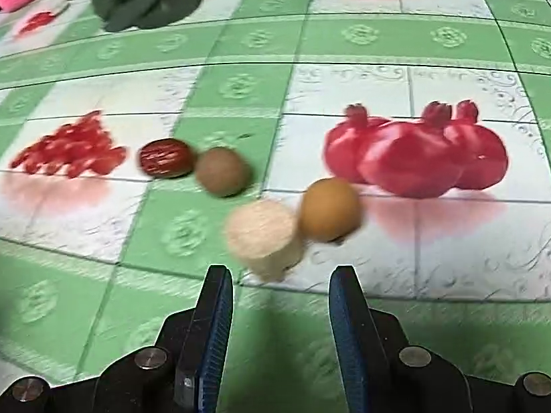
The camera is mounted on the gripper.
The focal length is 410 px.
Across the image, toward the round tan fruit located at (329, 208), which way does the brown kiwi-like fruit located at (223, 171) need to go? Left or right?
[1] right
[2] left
[1]
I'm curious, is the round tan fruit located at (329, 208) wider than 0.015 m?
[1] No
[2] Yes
[2]
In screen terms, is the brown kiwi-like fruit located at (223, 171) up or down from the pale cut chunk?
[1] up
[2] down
[1]
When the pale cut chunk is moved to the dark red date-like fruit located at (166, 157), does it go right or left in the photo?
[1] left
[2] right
[1]
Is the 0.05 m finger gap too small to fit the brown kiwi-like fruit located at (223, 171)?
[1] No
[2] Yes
[1]
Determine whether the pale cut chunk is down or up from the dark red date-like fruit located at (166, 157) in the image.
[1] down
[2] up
[1]
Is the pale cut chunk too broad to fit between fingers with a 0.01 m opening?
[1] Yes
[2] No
[1]
